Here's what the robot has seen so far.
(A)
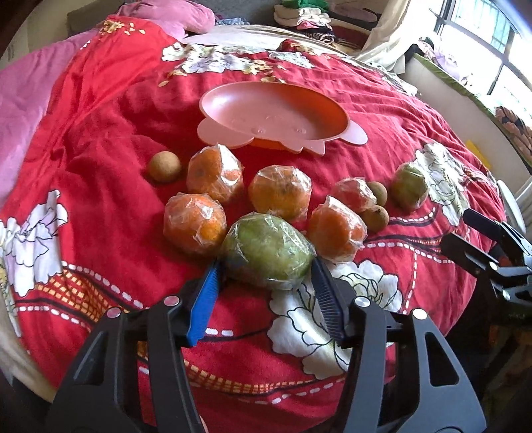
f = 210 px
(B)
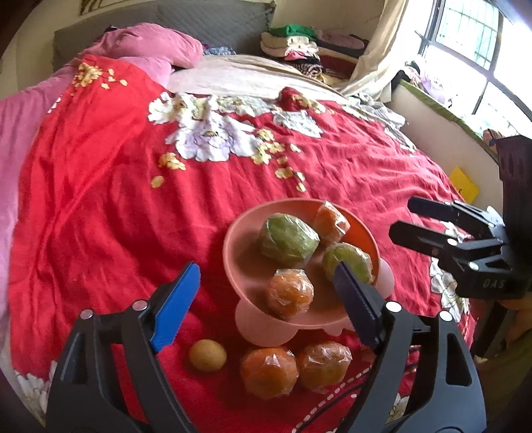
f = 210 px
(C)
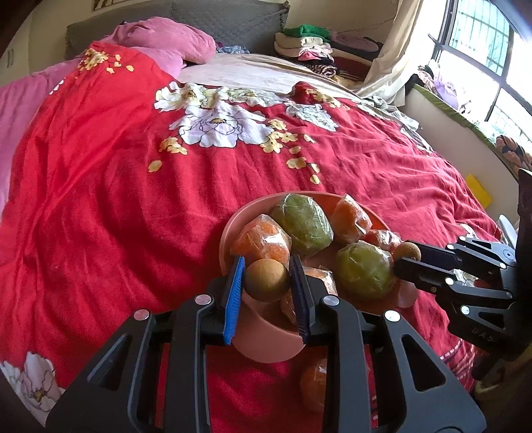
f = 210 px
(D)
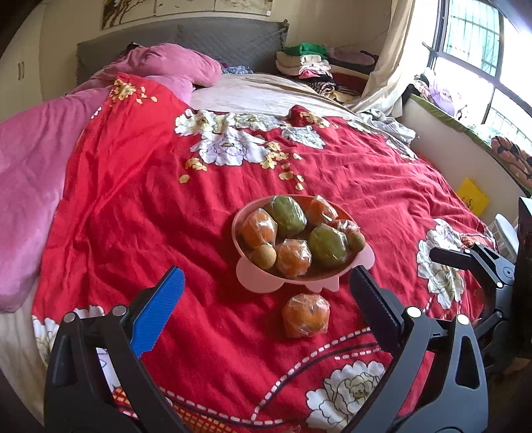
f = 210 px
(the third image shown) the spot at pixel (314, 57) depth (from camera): 48 inches
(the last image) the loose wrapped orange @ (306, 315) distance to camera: 6 inches
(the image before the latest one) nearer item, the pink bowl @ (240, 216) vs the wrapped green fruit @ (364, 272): the wrapped green fruit
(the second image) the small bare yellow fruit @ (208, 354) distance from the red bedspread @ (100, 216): 7 inches
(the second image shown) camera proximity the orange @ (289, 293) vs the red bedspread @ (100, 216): the orange
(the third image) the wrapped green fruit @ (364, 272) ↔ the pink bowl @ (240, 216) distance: 4 inches
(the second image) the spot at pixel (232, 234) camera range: 7 inches
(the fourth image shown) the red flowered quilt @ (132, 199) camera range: 10 inches
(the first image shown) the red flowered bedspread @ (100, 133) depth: 7 inches
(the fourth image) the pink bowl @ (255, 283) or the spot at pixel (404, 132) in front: the pink bowl @ (255, 283)
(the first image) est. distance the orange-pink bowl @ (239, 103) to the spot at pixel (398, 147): 8 inches
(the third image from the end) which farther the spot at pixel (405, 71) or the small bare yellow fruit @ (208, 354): the spot at pixel (405, 71)
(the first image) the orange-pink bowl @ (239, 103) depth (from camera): 8 inches
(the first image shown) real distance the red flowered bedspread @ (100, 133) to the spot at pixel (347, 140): 11 inches
